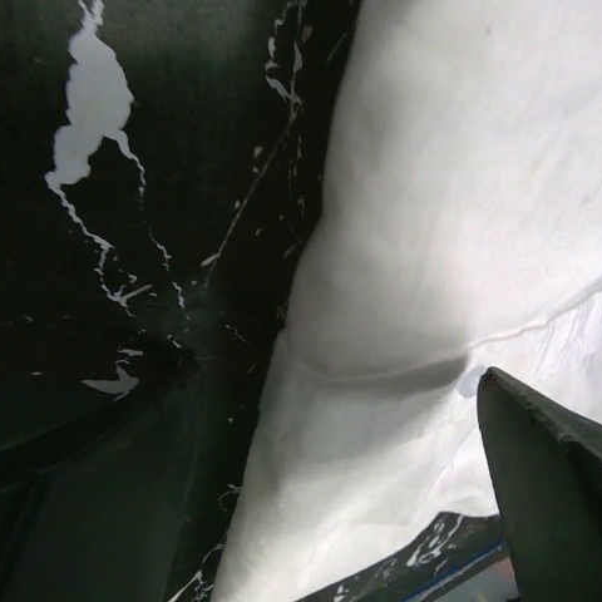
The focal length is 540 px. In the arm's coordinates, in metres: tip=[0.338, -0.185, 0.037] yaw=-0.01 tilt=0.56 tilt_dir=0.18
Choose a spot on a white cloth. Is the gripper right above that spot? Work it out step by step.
White cloth: at (551, 122)
Where the gripper would land: (339, 370)
Offset right in the picture ~ 0.054 m
Offset up in the picture ~ 0.061 m
Picture right, in the arm's axes = (cos(yaw), sin(yaw)) = (cos(-0.01), sin(-0.01)) = (1.000, -0.010)
Picture up, in the arm's axes = (-sin(yaw), cos(yaw)) = (0.010, 1.000)
Move = offset right * picture right + offset up * picture up = 0.054 * (1.000, -0.010) + 0.061 * (0.010, 1.000) = (0.055, 0.060) m
Goal = tip + move = (0.338, -0.185) + (0.055, 0.060) = (0.393, -0.125) m
Length of the move = sqrt(0.055**2 + 0.060**2) = 0.081 m
Lined up (within 0.02 m)? 0.081 >= 0.02, so no
